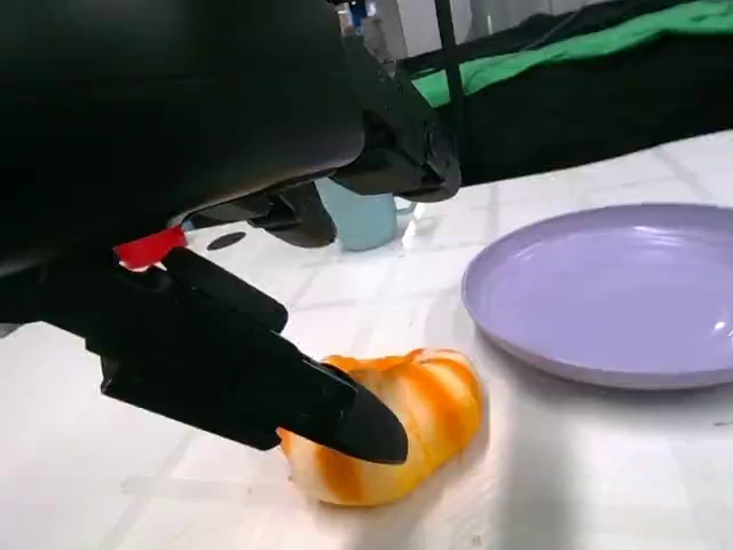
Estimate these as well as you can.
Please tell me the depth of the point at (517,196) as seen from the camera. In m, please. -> 0.51 metres
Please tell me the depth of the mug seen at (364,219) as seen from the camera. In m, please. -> 0.48 metres
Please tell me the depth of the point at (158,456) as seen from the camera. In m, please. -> 0.28 metres
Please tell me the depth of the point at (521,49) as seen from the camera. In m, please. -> 0.91 metres
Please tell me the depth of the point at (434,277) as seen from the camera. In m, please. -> 0.39 metres
